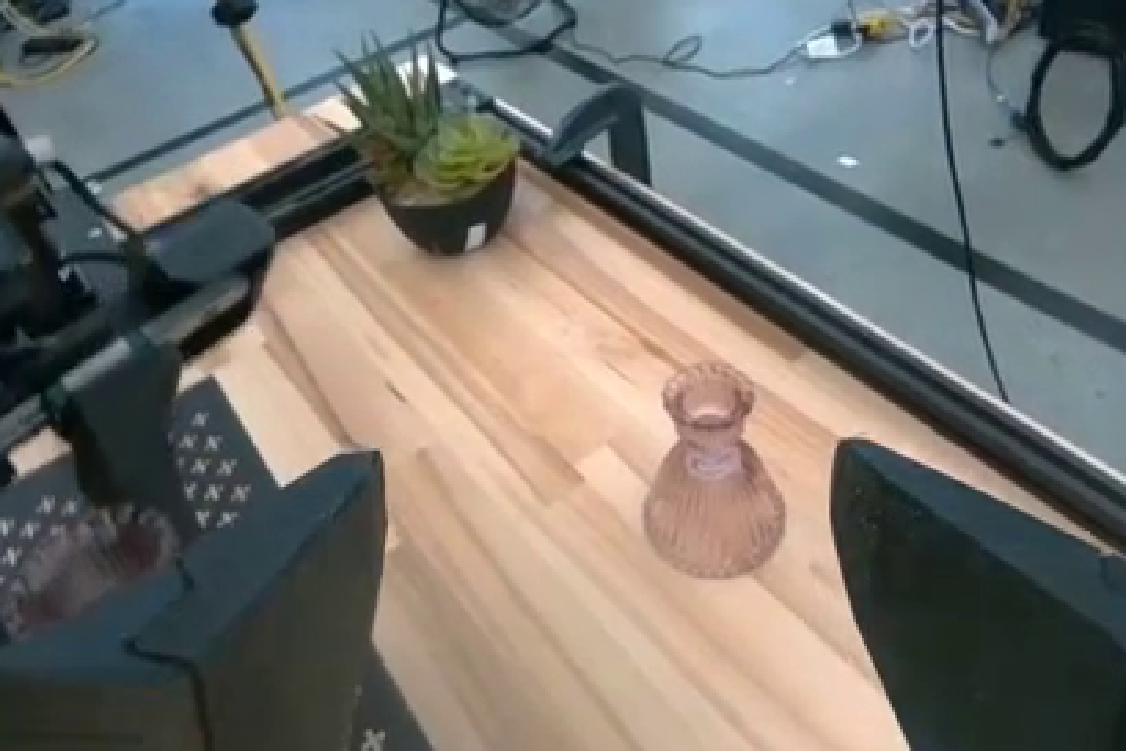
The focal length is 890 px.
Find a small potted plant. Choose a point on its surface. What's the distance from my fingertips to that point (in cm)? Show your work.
Where the fingertips would meet: at (619, 478), depth ~ 10.9 cm
Small potted plant: at (439, 152), depth ~ 60.8 cm
Forward = object depth - fingertip depth = 60.8 - 10.9 = 49.9 cm
Right of the fingertips ~ -7.4 cm
Down from the fingertips ~ -13.7 cm
Distance = sqrt(forward**2 + right**2 + down**2) = sqrt(49.9**2 + (-7.4)**2 + (-13.7)**2) = 52.3 cm
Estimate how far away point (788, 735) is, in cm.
36.7
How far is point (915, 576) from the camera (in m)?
0.087
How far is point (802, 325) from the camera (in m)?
0.524
